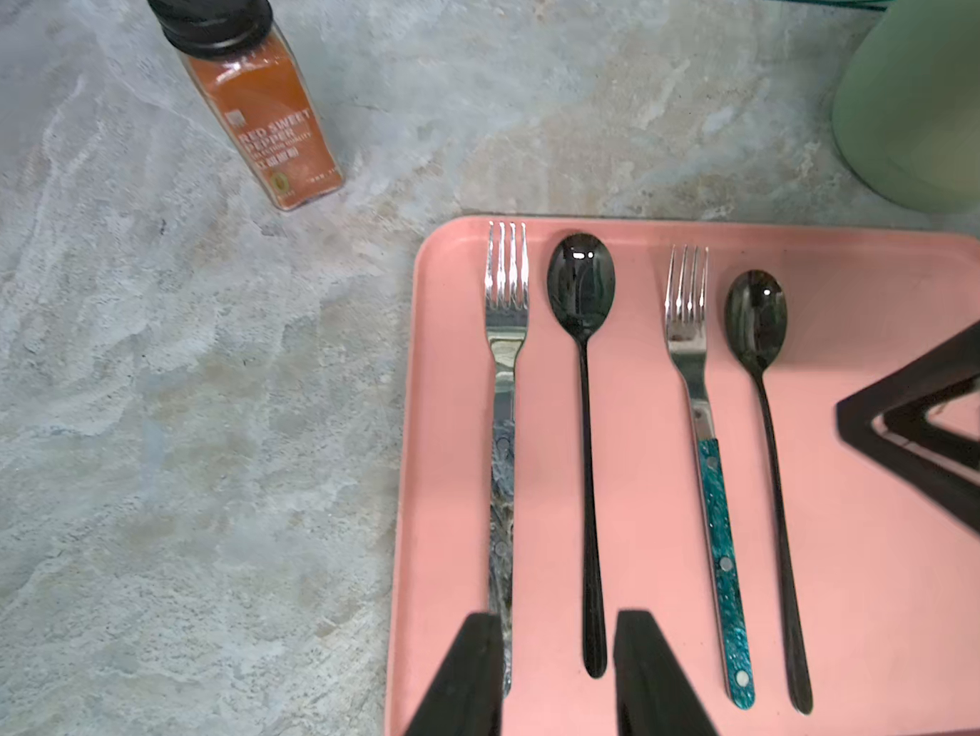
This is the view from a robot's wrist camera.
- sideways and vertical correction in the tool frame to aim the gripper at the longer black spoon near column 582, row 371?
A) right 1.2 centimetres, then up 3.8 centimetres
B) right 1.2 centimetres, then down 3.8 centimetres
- B) right 1.2 centimetres, then down 3.8 centimetres
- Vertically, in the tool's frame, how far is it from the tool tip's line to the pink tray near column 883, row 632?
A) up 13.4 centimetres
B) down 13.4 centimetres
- B) down 13.4 centimetres
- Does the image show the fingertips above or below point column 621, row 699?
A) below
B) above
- B) above
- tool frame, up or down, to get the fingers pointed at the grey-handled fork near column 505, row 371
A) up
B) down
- B) down
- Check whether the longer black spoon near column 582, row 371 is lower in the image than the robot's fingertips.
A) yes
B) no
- B) no
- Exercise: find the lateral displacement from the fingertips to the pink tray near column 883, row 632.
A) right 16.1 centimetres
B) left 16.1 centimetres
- A) right 16.1 centimetres
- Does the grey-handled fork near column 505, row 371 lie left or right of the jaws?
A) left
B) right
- A) left
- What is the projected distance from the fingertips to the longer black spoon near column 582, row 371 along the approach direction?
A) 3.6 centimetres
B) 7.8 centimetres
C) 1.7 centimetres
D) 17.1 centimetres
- D) 17.1 centimetres
